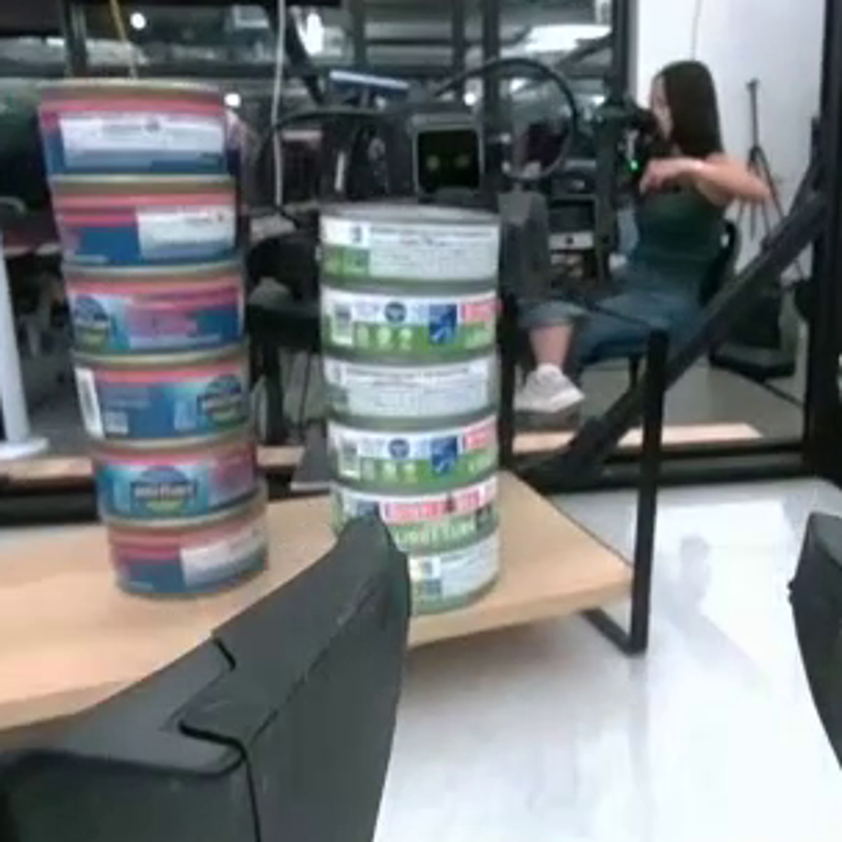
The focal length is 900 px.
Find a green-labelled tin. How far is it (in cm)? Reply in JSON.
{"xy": [391, 461], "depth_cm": 41.5}
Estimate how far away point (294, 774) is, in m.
0.068
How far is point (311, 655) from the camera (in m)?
0.071
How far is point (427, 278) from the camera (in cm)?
39.4
